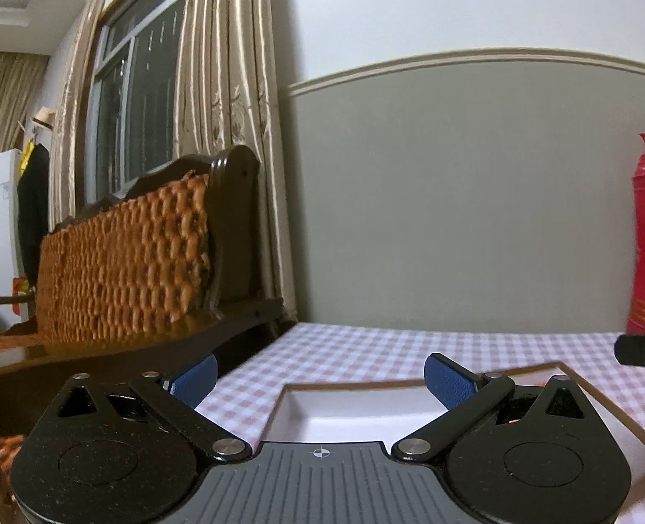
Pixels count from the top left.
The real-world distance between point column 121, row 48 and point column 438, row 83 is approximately 1757 mm.
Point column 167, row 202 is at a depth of 657 mm.
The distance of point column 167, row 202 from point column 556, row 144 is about 829 mm.
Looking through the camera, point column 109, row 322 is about 716 mm away.
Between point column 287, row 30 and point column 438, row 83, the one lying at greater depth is point column 287, row 30.
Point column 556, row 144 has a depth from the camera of 448 mm.
